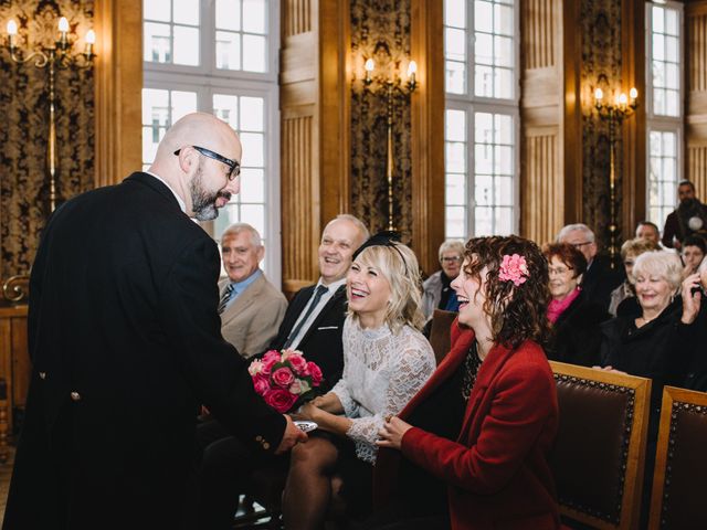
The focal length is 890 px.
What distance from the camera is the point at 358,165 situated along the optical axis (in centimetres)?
825

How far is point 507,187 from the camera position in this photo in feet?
33.1

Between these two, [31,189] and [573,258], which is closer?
[573,258]

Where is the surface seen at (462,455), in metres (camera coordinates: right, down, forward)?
(0.31, 0.54, 2.53)

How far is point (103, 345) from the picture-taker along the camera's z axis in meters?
2.43

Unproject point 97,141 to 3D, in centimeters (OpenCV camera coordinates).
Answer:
(-193, -93, 671)

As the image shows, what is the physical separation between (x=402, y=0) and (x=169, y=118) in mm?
2548

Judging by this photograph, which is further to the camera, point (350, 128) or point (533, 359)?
point (350, 128)

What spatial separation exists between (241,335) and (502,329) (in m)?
2.47

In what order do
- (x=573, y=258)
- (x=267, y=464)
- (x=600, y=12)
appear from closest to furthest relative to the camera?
(x=267, y=464)
(x=573, y=258)
(x=600, y=12)

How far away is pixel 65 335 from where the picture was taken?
2.48 m

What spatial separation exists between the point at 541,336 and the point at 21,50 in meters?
5.03

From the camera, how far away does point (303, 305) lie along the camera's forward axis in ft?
14.8

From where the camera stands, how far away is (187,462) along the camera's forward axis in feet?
8.36

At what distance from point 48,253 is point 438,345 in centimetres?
247

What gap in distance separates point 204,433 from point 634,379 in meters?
2.11

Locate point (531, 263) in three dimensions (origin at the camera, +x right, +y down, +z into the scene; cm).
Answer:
(54, 0, 267)

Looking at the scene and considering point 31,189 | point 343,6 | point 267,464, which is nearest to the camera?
point 267,464

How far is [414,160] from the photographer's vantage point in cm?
863

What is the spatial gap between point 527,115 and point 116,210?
27.2 feet

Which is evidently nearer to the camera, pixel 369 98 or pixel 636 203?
pixel 369 98

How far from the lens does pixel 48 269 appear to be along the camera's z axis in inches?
100.0

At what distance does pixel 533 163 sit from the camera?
33.3 feet
